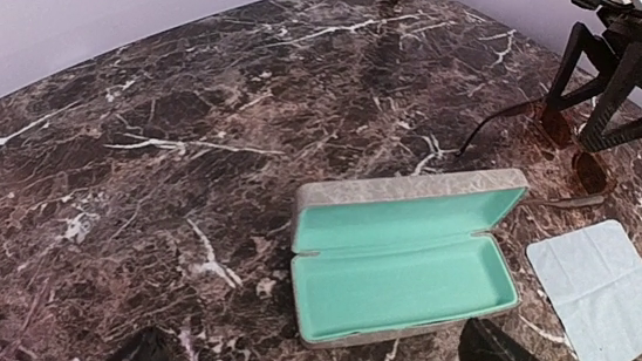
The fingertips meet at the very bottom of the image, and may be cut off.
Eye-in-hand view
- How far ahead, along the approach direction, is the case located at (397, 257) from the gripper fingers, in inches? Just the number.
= 6.2
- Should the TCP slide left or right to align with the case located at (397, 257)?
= right
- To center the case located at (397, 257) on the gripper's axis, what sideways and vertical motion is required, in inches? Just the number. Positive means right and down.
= (2.4, 4.3)
